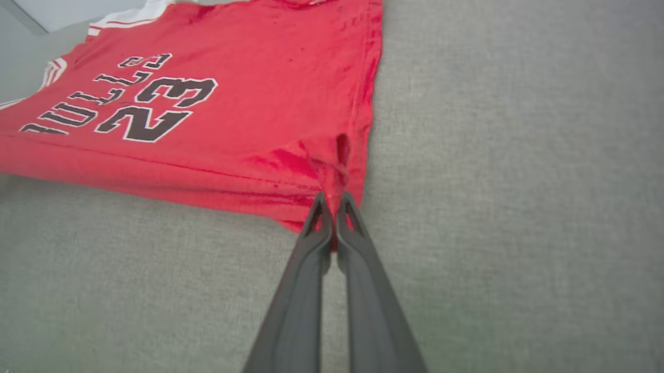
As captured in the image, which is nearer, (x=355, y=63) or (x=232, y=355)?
(x=232, y=355)

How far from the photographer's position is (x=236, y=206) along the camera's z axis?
171mm

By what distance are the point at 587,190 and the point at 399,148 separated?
0.376 feet

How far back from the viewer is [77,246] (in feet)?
0.630

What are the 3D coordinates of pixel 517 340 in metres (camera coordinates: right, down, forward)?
(0.095, 0.079, 0.124)

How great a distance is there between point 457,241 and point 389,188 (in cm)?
5.0

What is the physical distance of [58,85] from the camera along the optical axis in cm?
28.3

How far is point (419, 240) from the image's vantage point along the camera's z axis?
15.0 centimetres

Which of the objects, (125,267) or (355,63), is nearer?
(125,267)

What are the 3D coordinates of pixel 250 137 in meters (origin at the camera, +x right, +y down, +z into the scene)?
(-0.061, -0.036, 0.192)

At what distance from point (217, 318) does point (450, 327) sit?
0.136m

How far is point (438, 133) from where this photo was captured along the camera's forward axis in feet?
0.577

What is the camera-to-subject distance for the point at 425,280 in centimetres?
14.2

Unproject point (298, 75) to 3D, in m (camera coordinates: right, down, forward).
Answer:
(-0.029, -0.097, 0.223)

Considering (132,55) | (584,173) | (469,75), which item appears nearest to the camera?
(584,173)

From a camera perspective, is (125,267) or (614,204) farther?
(125,267)

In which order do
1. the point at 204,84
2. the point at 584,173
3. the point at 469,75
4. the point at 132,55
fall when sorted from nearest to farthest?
the point at 584,173 → the point at 469,75 → the point at 204,84 → the point at 132,55

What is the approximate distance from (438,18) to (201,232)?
281mm

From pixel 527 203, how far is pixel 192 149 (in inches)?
9.02

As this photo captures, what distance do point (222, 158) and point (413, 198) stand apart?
5.17 inches

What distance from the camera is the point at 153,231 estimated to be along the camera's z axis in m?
0.184

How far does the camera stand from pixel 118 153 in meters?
0.180

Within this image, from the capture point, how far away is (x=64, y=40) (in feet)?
1.311
